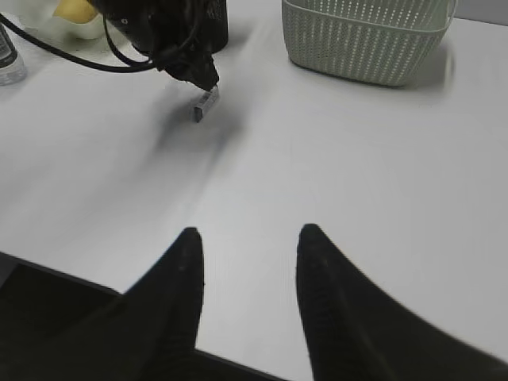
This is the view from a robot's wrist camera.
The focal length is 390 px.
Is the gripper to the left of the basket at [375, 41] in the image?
Yes

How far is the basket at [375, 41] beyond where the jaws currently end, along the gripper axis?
37.2 cm

